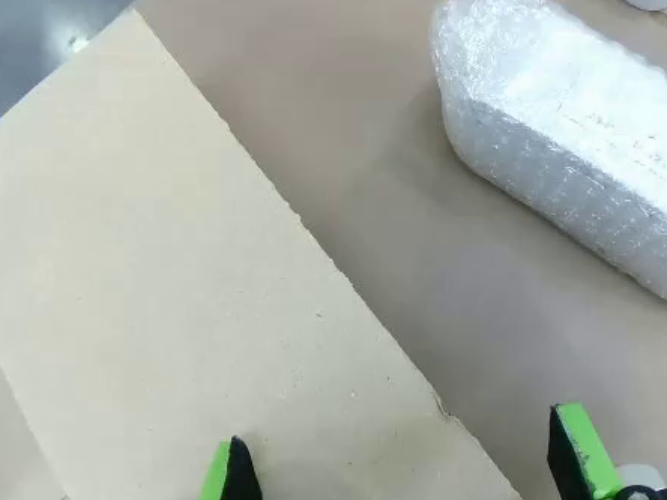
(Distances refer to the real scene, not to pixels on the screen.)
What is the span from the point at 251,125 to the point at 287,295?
0.542 ft

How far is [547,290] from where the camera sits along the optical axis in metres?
0.231

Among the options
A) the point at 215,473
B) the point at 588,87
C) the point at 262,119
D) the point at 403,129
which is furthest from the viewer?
the point at 262,119

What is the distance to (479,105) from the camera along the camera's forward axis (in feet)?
0.580

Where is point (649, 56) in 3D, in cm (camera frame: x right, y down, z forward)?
(16.1, -10.2, 23.5)

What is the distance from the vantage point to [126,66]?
0.541 feet

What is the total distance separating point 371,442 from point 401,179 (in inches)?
6.05

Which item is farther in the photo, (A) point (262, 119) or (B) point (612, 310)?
(A) point (262, 119)

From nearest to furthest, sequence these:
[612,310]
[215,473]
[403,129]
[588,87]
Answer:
[215,473] → [588,87] → [612,310] → [403,129]

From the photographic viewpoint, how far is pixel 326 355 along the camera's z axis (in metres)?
0.134

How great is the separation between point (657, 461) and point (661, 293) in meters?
0.079

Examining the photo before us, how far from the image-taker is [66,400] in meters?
0.157

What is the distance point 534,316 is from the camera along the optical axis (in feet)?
0.758

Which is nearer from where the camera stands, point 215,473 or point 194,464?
point 215,473

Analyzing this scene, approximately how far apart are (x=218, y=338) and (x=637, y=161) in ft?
0.463

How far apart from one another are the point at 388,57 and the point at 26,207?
0.614ft

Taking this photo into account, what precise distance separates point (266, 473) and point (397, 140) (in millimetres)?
176

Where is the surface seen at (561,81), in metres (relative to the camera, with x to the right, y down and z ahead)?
(0.076, -0.057, 0.166)

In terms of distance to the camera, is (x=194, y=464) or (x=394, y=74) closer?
(x=194, y=464)

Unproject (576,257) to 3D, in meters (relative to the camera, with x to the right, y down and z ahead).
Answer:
(0.110, 0.003, 0.230)

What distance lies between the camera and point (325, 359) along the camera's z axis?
13.4 cm

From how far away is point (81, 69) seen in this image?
172 millimetres

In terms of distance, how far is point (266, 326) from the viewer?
14.0 centimetres
